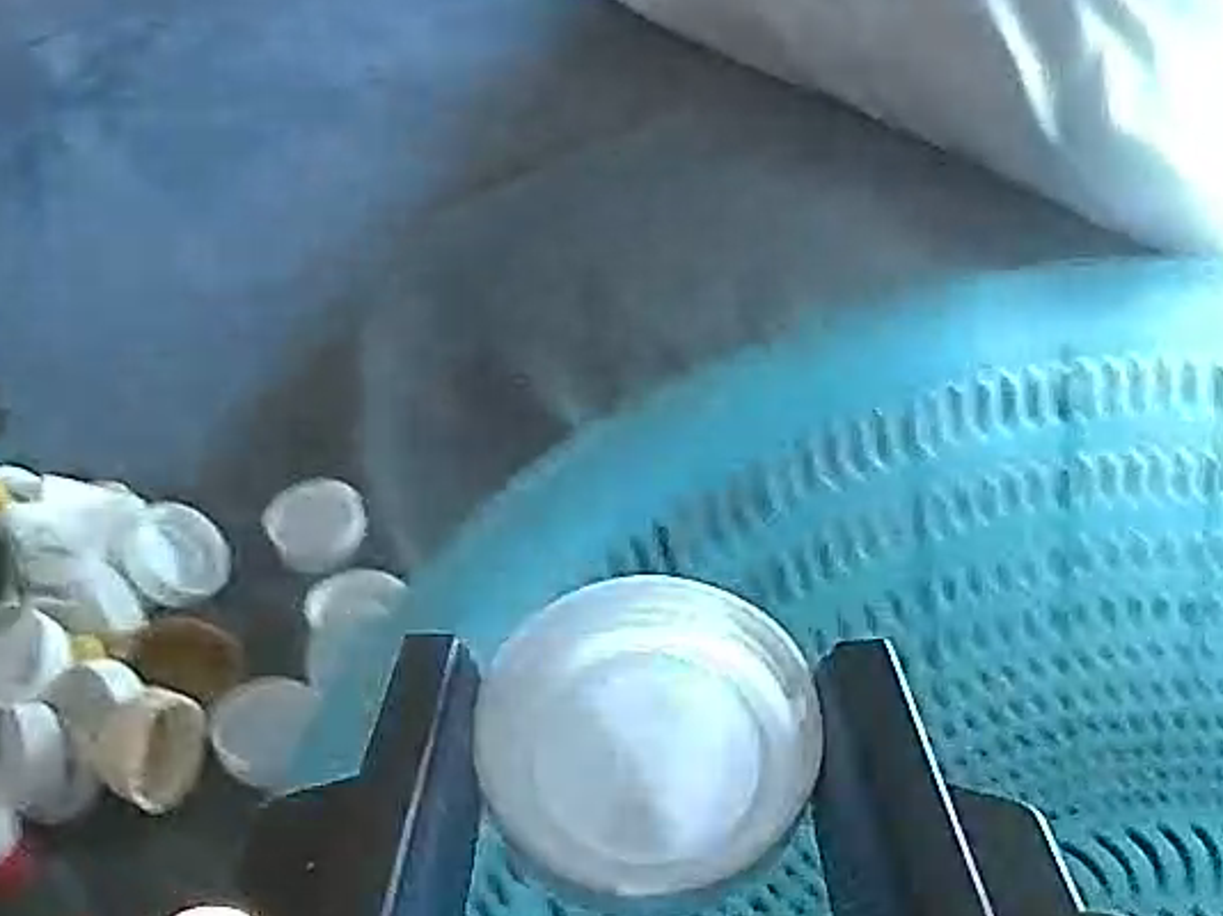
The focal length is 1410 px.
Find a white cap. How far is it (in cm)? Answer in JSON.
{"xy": [646, 731], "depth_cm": 10.8}
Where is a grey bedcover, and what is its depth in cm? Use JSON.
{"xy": [253, 204], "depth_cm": 65.1}
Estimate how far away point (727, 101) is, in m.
0.696
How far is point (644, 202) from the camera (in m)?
0.619
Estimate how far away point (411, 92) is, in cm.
73.6
